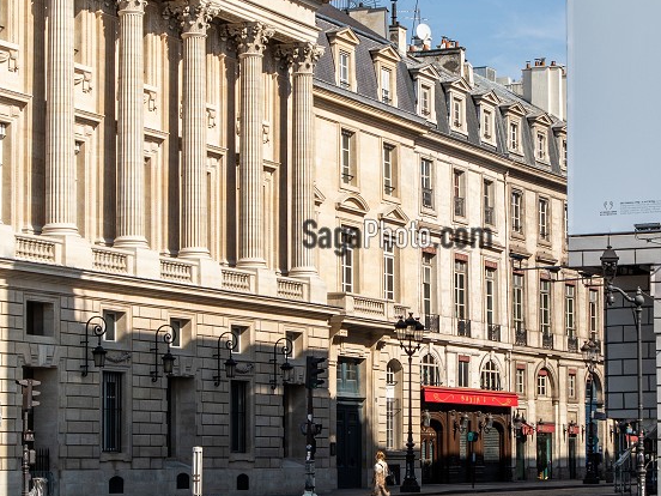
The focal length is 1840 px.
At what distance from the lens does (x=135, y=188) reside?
5822cm

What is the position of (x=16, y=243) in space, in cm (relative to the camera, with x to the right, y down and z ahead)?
(-877, -12, 5175)

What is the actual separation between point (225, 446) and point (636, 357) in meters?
20.7

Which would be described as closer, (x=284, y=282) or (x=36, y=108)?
(x=36, y=108)

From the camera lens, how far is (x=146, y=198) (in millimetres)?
60496

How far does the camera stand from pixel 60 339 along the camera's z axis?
2091 inches

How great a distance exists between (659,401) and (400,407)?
4119 cm

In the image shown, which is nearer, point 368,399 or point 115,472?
point 115,472

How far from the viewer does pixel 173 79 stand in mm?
61698

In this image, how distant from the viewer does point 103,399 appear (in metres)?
55.3

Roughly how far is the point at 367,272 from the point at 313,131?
914 cm

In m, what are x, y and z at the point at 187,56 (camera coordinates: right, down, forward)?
(-4.74, -6.34, 61.24)

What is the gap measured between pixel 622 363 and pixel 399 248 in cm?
3557

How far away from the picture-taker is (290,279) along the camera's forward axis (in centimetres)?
6604

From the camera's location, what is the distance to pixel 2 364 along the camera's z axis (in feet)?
166

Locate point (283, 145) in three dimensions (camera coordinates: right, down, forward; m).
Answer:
(-1.74, -3.78, 67.96)

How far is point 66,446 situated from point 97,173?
9476 mm

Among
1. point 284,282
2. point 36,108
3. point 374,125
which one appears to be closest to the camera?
point 36,108

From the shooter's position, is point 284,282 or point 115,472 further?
point 284,282

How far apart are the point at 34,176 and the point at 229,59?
38.9 feet

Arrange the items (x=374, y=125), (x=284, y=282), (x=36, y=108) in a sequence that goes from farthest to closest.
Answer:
(x=374, y=125) > (x=284, y=282) > (x=36, y=108)

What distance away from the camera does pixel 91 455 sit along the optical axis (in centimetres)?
5388

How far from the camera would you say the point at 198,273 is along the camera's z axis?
60.6 metres
